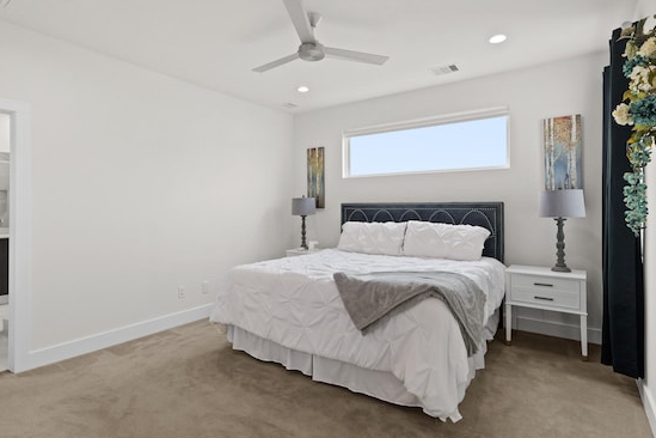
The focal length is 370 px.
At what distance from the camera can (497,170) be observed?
4.25 m

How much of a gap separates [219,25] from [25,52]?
1.62 m

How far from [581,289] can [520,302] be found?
0.50 m

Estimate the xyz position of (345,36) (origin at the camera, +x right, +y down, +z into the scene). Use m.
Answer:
(0.15, -1.59, 3.24)

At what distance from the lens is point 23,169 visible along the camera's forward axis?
2940 mm

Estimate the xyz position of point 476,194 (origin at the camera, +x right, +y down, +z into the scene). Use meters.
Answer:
(1.70, -0.29, 4.39)

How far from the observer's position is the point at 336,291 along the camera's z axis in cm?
272

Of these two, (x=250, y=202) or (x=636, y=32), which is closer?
(x=636, y=32)

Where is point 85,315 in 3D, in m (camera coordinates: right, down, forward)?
(-2.27, 0.90, 3.40)

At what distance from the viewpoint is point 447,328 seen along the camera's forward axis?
226 cm

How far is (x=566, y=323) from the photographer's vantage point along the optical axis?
388 cm

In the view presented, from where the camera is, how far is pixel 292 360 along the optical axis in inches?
118

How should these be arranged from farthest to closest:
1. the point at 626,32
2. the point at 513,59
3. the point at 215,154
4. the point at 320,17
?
the point at 215,154, the point at 513,59, the point at 320,17, the point at 626,32

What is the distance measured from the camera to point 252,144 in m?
5.19

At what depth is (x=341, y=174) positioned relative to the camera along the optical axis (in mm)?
5418

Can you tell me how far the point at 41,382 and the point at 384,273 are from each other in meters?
2.76

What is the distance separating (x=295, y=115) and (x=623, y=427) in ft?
16.8

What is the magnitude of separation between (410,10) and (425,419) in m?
2.87

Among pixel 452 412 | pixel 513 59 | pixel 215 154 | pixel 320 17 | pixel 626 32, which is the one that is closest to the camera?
pixel 626 32

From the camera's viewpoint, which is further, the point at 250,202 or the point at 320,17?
the point at 250,202

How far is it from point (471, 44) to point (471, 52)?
0.54 ft

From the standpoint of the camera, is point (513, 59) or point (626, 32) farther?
point (513, 59)

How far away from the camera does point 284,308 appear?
116 inches
